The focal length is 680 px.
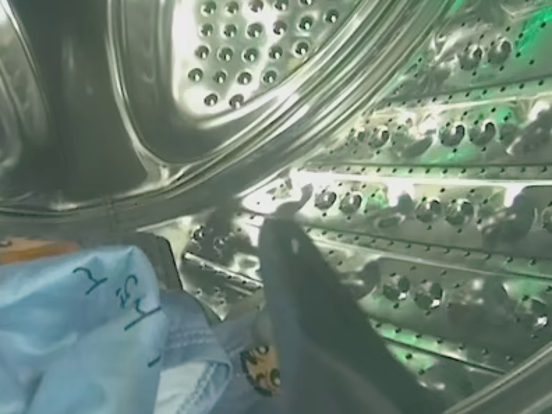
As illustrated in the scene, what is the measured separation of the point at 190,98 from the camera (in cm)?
42.7

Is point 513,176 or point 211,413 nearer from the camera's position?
point 211,413

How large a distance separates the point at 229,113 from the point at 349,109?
0.07 metres

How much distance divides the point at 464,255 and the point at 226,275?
126 mm

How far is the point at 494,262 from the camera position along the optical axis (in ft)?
1.07

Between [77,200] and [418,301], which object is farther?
[77,200]

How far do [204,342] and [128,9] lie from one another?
0.20m

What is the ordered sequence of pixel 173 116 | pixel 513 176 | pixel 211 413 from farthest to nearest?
pixel 173 116, pixel 513 176, pixel 211 413

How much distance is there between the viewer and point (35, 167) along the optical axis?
413mm

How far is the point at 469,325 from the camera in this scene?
31.8 centimetres

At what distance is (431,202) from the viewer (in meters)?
0.36

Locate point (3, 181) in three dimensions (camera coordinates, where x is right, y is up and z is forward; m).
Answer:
(-0.172, 0.015, 0.412)

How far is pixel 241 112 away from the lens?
1.453 feet

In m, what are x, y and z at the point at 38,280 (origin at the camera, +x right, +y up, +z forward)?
(-0.068, -0.022, 0.190)

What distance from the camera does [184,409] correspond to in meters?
0.24

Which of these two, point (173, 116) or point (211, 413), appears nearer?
point (211, 413)

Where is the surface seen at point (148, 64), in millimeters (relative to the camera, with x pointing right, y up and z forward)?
(-76, 84, 396)

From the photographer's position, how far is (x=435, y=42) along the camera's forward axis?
0.41 meters

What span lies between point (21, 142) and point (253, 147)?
148 millimetres

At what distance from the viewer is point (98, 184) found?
0.43 meters

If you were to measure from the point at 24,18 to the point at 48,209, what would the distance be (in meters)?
0.14

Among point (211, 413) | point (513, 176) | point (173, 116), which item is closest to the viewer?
point (211, 413)

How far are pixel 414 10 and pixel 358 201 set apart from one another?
0.12m
